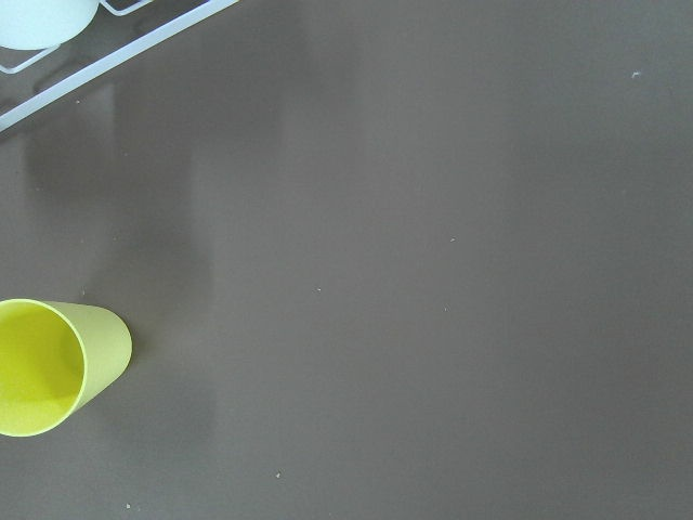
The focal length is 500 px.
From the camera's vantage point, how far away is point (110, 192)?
366 mm

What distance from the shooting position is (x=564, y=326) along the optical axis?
35.8 cm

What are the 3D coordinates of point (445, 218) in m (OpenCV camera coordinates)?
(0.071, -0.032, 0.361)

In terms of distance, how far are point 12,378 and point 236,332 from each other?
141 mm

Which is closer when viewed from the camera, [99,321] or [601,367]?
[99,321]

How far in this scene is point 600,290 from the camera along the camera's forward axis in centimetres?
35.8

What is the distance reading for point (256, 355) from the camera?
0.362 m

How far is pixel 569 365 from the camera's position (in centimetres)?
35.8

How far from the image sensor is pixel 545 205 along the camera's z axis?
0.360 m

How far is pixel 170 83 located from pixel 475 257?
25.5 centimetres

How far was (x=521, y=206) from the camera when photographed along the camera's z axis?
1.183 feet

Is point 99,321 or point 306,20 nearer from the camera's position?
point 99,321

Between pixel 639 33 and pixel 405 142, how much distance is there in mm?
187

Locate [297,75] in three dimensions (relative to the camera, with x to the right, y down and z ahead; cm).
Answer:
(-3.6, -13.6, 36.6)

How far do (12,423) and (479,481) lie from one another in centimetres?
30.2

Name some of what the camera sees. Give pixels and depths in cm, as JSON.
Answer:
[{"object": "yellow cup", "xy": [43, 366], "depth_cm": 33.9}]

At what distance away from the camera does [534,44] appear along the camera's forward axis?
1.191 feet
